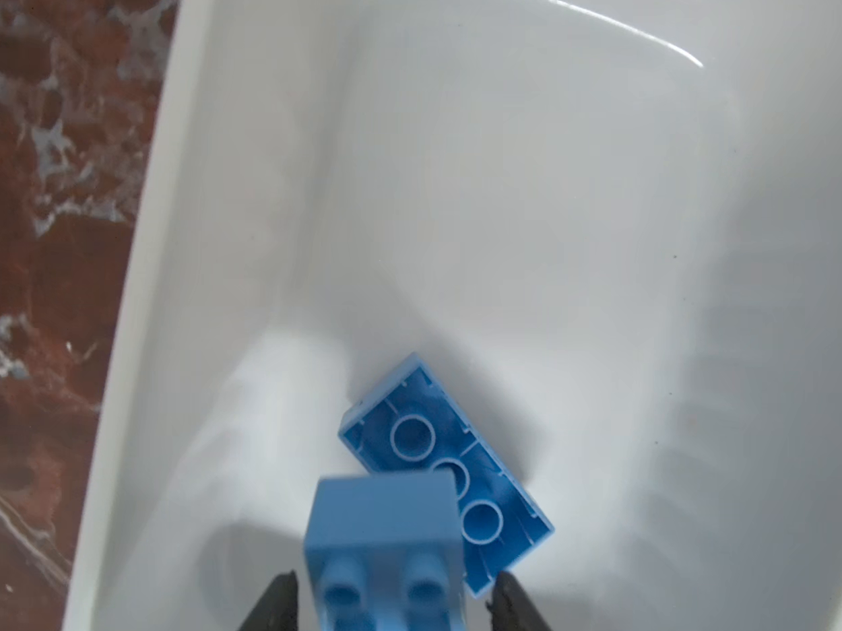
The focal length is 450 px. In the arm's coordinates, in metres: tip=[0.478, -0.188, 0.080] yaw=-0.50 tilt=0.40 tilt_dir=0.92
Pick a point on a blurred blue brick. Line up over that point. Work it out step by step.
Blurred blue brick: at (378, 521)
Where the gripper would land: (391, 597)
Error right in the picture ≈ -0.003 m
Error up in the picture ≈ 0.018 m
Picture right, in the arm's axes = (cos(yaw), sin(yaw)) = (cos(-0.50), sin(-0.50)) = (0.878, -0.479)
Picture up, in the arm's axes = (-sin(yaw), cos(yaw)) = (0.479, 0.878)
Move = error right · picture right + error up · picture up = -0.003 · (0.878, -0.479) + 0.018 · (0.479, 0.878) = (0.006, 0.017) m
Goal = tip + move = (0.478, -0.188) + (0.006, 0.017) = (0.484, -0.171) m
Length of the move = √(0.006² + 0.017²) = 0.018 m
Lined up before moving (within 0.02 m)? 0.018 < 0.02, so yes
